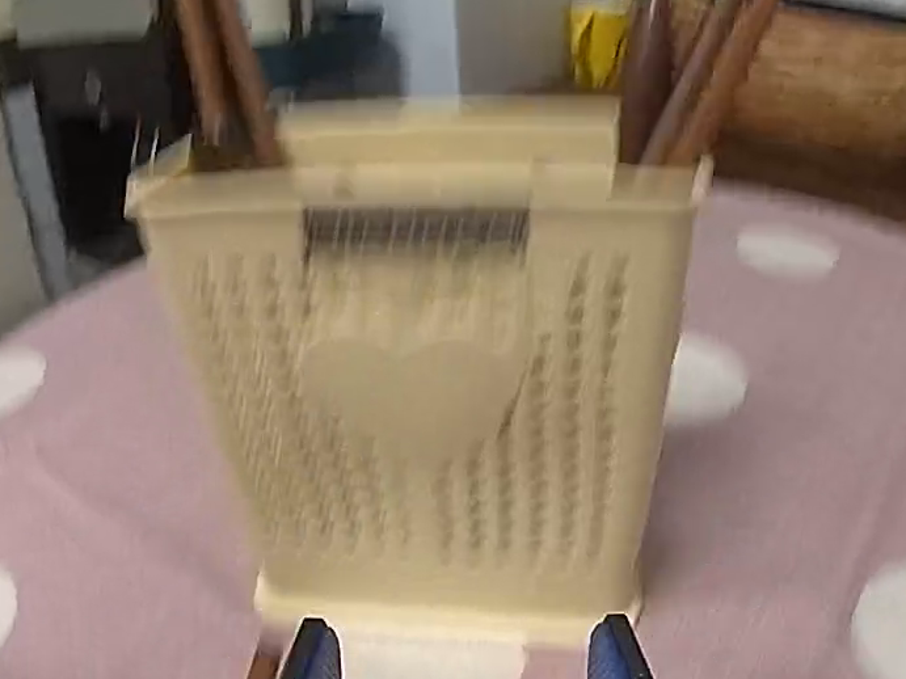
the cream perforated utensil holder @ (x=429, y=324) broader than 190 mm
No
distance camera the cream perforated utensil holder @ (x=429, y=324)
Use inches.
Approximately 7.6 in
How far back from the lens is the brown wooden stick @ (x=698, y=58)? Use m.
Approximately 0.189 m
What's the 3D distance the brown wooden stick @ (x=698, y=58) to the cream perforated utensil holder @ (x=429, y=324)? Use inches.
Approximately 4.0 in
